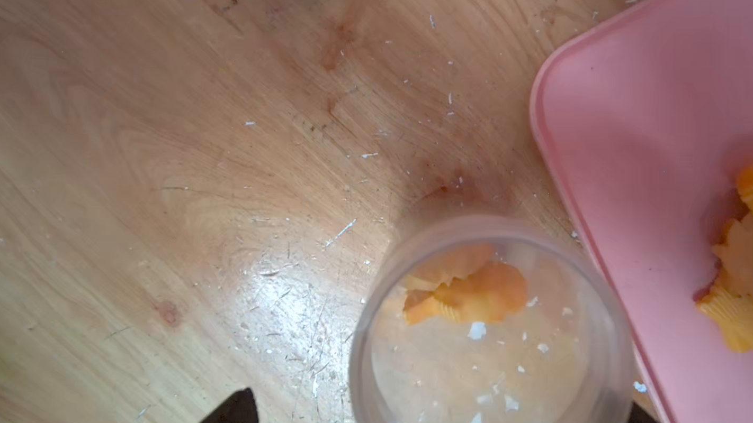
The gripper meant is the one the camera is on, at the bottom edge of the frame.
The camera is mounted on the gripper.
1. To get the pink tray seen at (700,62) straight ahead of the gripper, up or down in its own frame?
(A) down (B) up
B
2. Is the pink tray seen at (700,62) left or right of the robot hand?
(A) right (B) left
A
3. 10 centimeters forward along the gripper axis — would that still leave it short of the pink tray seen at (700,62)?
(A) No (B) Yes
B
